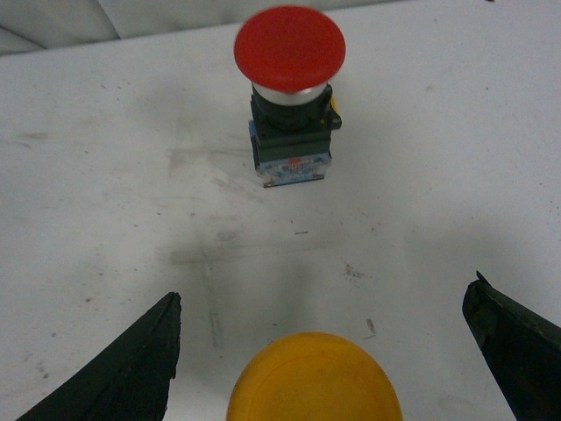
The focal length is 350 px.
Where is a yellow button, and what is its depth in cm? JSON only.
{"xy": [315, 376], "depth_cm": 7.4}
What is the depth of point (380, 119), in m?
0.195
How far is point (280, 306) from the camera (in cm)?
15.6
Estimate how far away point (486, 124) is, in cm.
19.3
